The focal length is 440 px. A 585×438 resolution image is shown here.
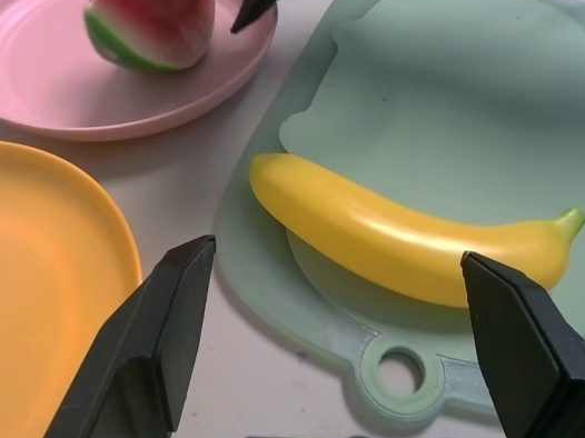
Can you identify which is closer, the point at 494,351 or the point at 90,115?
the point at 494,351

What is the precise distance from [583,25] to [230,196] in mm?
291

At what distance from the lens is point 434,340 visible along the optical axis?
191mm

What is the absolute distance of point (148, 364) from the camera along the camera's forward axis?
0.08 m

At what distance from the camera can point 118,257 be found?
20.5 cm

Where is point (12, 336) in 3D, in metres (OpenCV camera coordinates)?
(-0.124, 0.052, 0.193)

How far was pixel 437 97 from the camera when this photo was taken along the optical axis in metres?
0.28

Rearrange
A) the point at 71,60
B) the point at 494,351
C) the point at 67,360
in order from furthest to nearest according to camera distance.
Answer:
the point at 71,60
the point at 67,360
the point at 494,351

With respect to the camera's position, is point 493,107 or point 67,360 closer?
point 67,360

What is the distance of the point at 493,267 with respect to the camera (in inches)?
4.24

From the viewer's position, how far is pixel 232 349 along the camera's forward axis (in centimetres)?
19.5

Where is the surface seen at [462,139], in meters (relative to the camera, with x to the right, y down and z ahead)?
(0.101, -0.047, 0.261)

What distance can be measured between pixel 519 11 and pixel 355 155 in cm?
19.6

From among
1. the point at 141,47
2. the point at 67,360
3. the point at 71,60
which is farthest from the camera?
the point at 71,60

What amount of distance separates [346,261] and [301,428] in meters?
0.07

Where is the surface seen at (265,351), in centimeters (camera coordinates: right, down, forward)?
(-1.2, 5.9, 19.4)

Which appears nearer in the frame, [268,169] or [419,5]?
[268,169]

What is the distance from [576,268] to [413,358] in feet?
0.32

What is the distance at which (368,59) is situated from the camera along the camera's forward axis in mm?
301

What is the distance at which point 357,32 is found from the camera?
0.32 meters

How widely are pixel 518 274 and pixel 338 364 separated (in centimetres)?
10.6

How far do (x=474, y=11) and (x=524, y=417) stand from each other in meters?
0.32

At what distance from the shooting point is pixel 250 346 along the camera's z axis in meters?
0.20
